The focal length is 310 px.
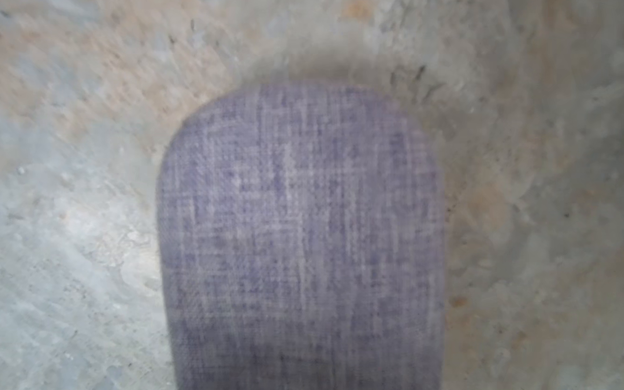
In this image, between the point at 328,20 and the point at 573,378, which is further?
the point at 573,378

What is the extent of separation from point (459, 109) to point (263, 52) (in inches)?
2.19

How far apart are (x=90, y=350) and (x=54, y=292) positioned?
2.0cm

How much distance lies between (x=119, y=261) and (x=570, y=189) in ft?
0.448

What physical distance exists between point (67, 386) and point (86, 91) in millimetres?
88

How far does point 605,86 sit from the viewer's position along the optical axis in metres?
0.092

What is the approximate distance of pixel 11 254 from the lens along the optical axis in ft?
0.291

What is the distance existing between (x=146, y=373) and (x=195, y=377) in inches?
2.03

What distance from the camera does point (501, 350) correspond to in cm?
10.5

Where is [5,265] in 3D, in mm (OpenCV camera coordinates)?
(-91, 19, 89)

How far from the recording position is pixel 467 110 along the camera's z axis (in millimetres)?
90

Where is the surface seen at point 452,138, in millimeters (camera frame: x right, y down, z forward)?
(40, -15, 91)

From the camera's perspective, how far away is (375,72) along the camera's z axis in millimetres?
87

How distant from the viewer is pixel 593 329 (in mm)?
106

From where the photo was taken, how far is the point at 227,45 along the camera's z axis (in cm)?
8.3

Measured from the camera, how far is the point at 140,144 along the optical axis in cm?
8.6

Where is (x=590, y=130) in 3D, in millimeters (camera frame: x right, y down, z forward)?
(80, -17, 94)

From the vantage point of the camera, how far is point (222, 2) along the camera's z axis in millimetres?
81
